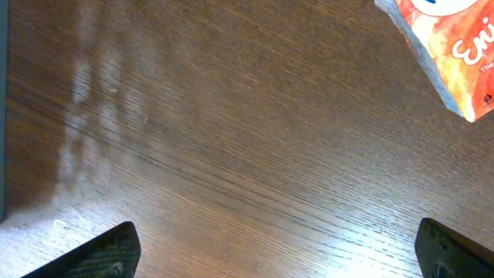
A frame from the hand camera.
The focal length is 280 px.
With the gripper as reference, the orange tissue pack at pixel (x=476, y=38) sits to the right.
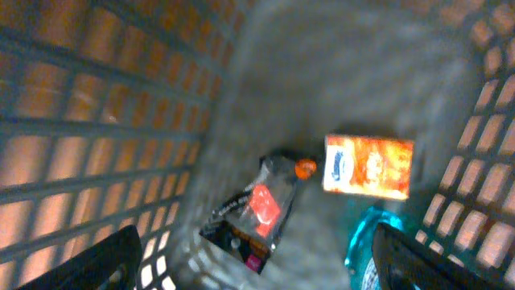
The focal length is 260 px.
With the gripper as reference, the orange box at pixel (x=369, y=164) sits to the right.
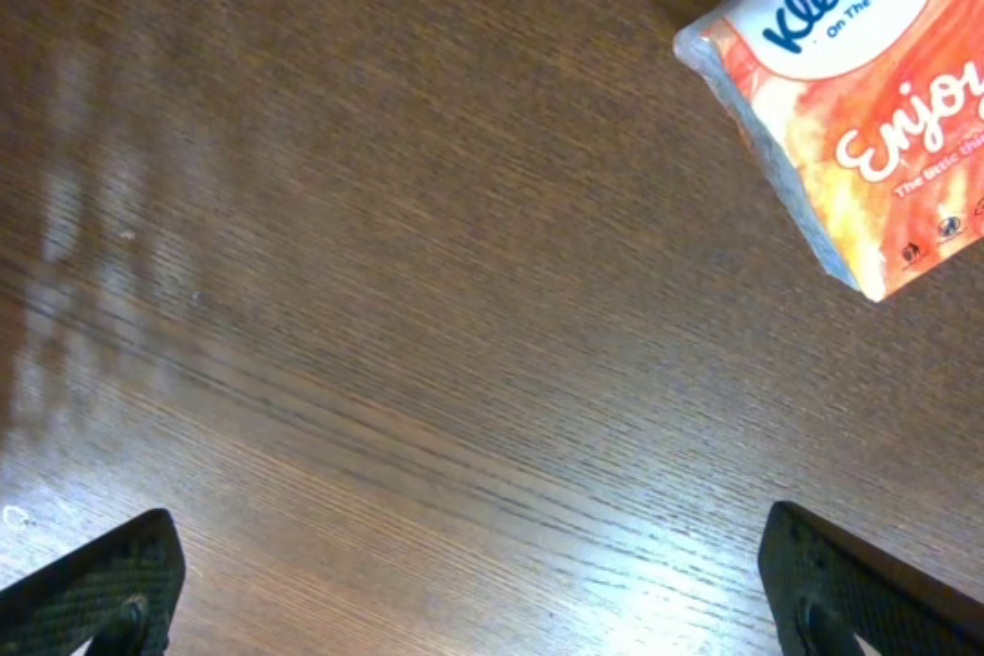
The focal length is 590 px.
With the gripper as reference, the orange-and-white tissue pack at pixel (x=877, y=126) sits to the right.
